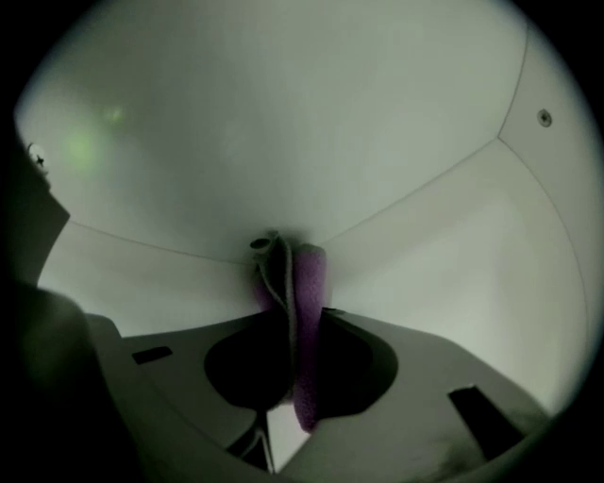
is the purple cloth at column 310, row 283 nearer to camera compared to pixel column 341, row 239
Yes.
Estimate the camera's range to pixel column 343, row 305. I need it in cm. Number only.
12.2
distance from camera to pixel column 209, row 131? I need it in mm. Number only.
36
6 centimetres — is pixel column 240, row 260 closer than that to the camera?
No.
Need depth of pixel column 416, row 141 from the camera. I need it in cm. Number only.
6.2
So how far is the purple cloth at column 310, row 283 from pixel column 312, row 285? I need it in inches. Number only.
0.1
